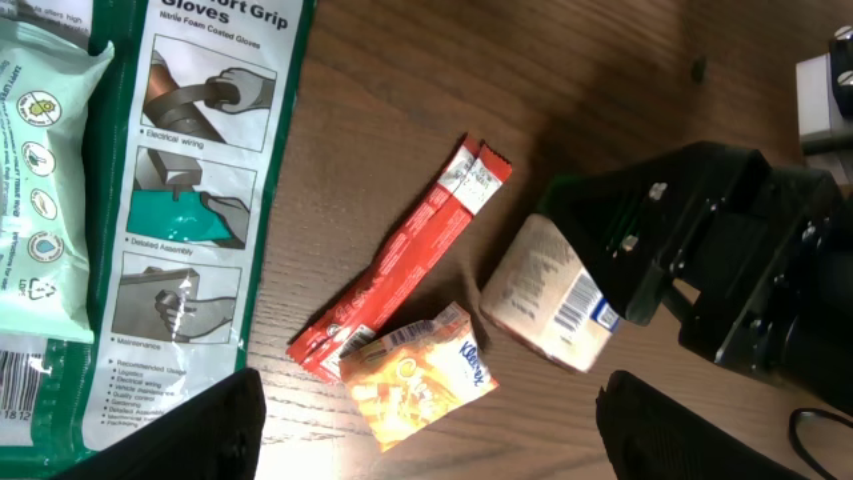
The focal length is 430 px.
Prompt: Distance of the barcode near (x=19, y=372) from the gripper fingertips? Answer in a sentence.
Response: The Euclidean distance from the gripper fingertips to the barcode near (x=19, y=372) is 20.6 cm.

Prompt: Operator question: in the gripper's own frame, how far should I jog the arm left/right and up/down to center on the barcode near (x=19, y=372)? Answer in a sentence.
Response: The sideways and vertical offset from the gripper's axis to the barcode near (x=19, y=372) is 18.2 cm to the left and 6.4 cm down.

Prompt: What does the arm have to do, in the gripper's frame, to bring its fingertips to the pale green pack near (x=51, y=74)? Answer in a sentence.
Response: Relative to the jaws and in their own frame, the pale green pack near (x=51, y=74) is 13.8 cm to the left, 5.8 cm up and 9.7 cm forward.

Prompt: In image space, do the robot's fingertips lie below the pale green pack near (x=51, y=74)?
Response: Yes.

